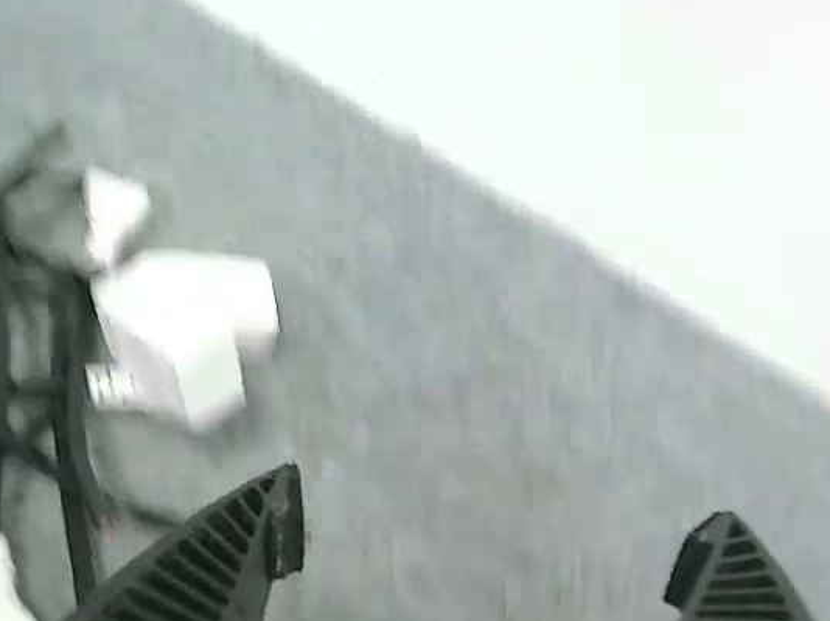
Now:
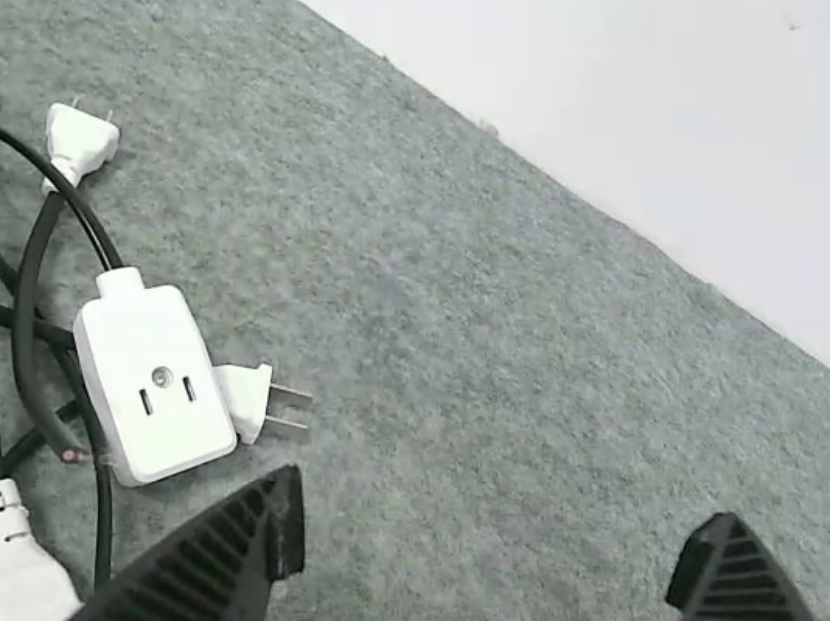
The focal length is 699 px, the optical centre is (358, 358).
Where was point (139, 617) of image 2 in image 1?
on the gripper
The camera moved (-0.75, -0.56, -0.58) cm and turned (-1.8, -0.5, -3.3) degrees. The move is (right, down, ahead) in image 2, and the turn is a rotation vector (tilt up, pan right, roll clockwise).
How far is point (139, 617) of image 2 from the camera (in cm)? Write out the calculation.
In image 1: it moves with the camera, so can't triangulate
Depth by eye ≈ 8.8 cm
